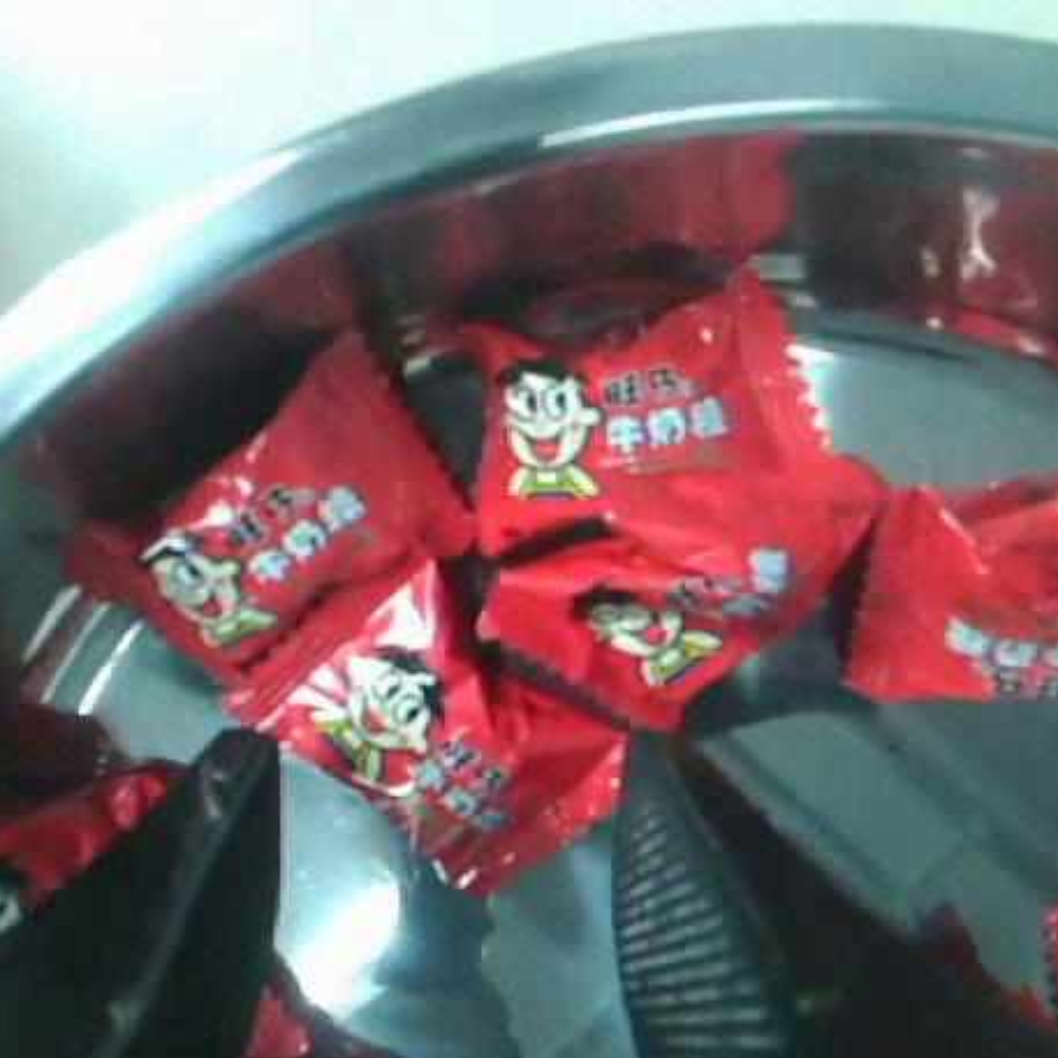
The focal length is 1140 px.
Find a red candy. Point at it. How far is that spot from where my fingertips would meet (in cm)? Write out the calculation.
Where the fingertips would meet: at (454, 812), depth ≈ 12.0 cm
Red candy: at (1015, 589), depth ≈ 12.0 cm
Forward = object depth - fingertip depth = 12.0 - 12.0 = 0.0 cm
Right of the fingertips ≈ 5.8 cm
Down from the fingertips ≈ -2.4 cm
Total distance = √(forward² + right² + down²) = √(0.0² + 5.8² + (-2.4)²) = 6.3 cm
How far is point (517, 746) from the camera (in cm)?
12.5
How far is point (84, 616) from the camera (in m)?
0.14
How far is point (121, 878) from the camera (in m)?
0.09
